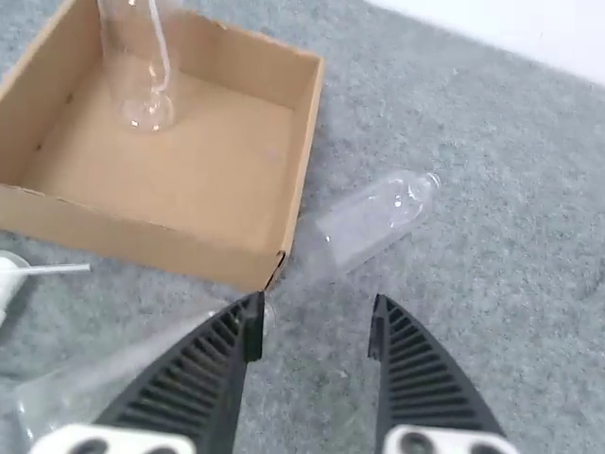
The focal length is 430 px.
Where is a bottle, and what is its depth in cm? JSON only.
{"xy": [338, 238], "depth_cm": 27.6}
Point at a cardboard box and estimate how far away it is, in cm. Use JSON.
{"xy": [198, 198], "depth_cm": 27.0}
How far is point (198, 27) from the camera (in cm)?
28.4
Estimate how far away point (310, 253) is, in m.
0.27
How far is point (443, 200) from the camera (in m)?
0.32
